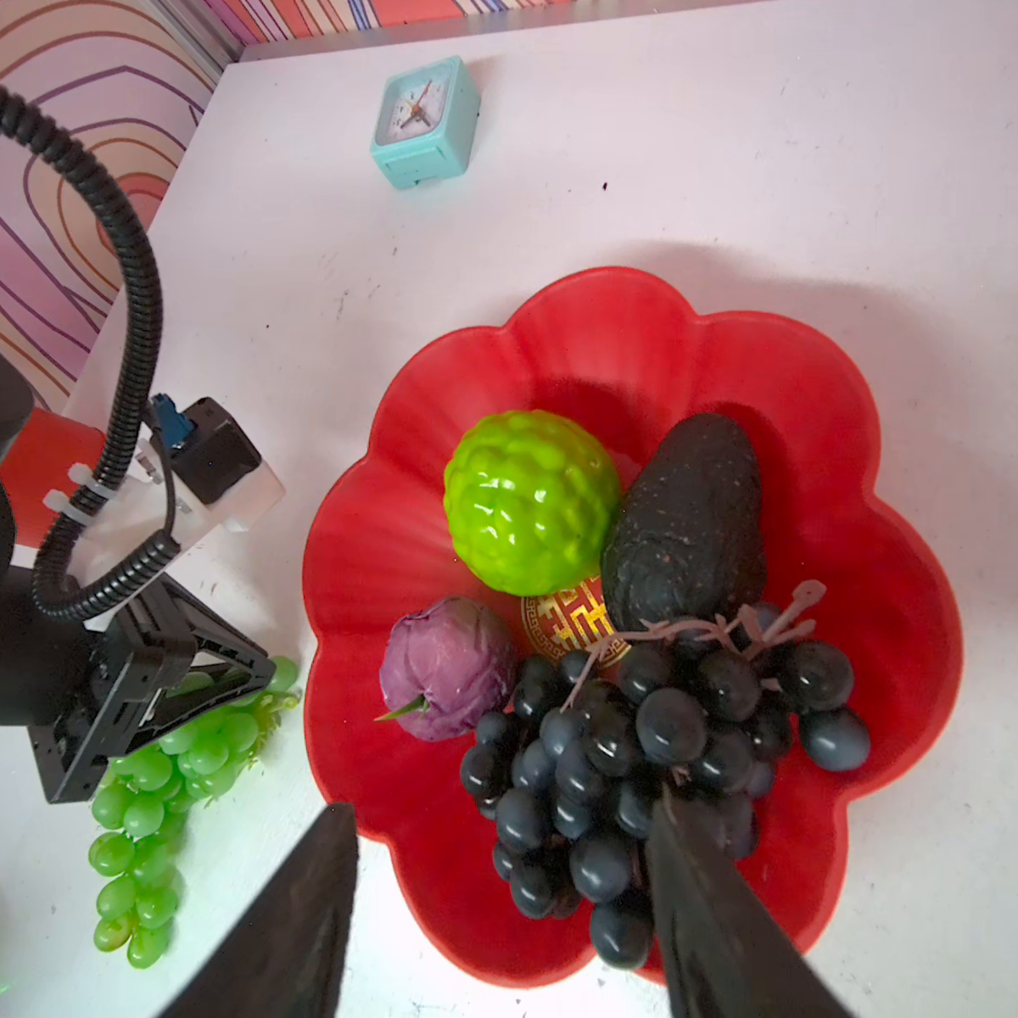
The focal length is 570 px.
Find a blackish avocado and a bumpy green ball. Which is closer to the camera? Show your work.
Blackish avocado: pixel (684, 560), depth ≈ 20.2 cm
Bumpy green ball: pixel (531, 478), depth ≈ 22.8 cm
Comparison: 20.2 < 22.8
Closer to the camera: blackish avocado
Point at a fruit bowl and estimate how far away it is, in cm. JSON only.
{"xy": [605, 355], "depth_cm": 26.7}
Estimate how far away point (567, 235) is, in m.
0.333
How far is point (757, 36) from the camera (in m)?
0.314
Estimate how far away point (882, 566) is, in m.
0.185
